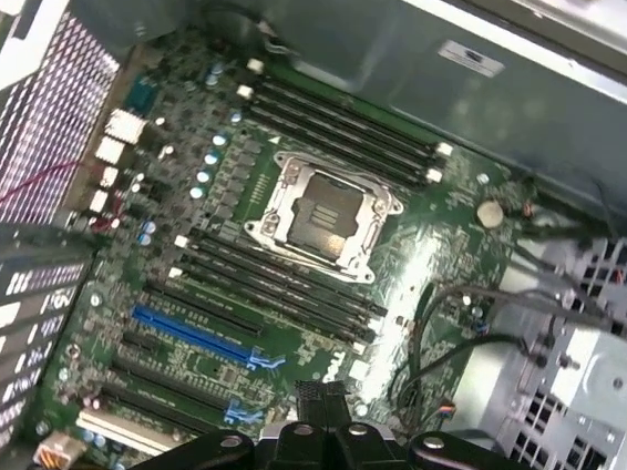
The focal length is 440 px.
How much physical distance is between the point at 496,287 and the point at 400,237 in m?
0.084

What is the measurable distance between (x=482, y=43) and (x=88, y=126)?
233 millimetres

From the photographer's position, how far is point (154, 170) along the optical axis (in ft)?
1.040

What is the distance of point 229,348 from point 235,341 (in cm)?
1.0

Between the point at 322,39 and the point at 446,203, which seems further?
the point at 446,203

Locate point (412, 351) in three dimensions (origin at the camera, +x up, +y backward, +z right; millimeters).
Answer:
(-88, -329, 74)

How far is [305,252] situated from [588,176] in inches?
7.94

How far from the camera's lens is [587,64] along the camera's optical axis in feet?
0.610

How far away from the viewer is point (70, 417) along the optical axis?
312mm

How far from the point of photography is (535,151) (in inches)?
11.67

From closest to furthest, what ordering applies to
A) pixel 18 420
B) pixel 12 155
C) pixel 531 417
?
pixel 12 155, pixel 18 420, pixel 531 417

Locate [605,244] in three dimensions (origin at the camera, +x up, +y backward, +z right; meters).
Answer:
(-0.007, -0.343, 0.226)

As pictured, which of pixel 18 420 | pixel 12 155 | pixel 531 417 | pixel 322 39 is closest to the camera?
pixel 12 155

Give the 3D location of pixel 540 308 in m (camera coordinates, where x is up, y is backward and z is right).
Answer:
(-0.047, -0.279, 0.143)

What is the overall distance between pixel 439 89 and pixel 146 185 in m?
0.212

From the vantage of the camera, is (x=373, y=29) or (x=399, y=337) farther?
(x=399, y=337)

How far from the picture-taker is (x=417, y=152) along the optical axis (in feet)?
1.087

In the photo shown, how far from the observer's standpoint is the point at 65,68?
0.737 feet

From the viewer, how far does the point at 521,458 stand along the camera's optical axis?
332 mm

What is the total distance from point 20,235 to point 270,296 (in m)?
0.163

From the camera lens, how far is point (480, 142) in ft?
1.050

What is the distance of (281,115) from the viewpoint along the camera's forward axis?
12.71 inches

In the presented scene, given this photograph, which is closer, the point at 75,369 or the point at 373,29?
the point at 373,29
